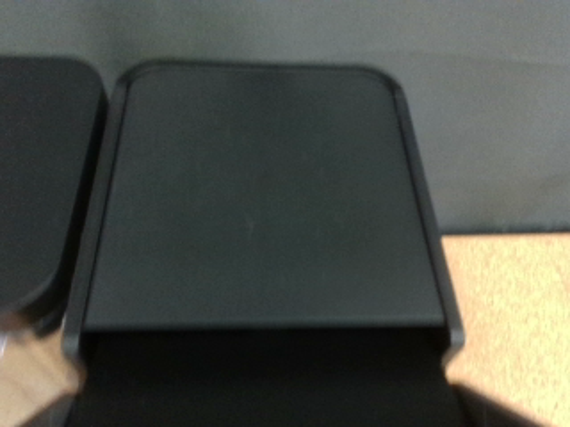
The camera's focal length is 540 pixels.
Checking: how far is the point at column 526, row 40 from my camera right now? Answer in mm.
414 millimeters.
From where this photo was taken, how far away is the point at column 43, row 260? Answer in mm.
171 millimeters.
Which one is more distant from the lens: the point at column 127, row 335 or the point at column 293, row 72?
The point at column 293, row 72.
what is distance of the point at column 367, row 248 to the camera
Answer in mm.
182 millimeters.
Measure how far the point at column 513, row 184 and the point at column 293, row 72 are from each other. Answer in mm.
368 millimeters.
Which is the far one, the point at column 513, row 184 or the point at column 139, row 93?
The point at column 513, row 184.
Determine the distance from the point at column 367, row 248 to the point at column 139, row 93. Answer in mm.
110 millimeters.
